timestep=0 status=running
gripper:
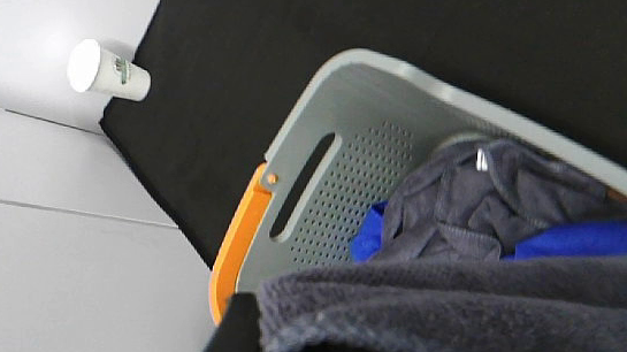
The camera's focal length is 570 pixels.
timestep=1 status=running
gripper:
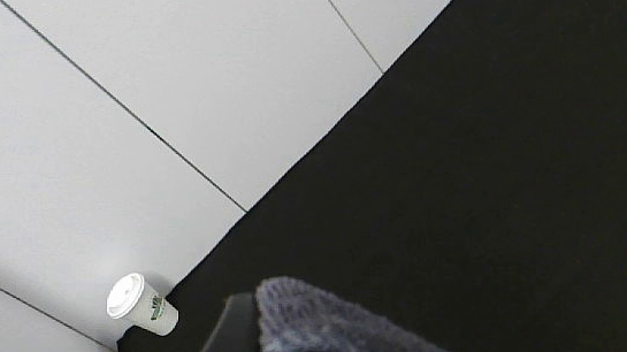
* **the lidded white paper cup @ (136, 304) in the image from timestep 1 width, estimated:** 7.8 cm
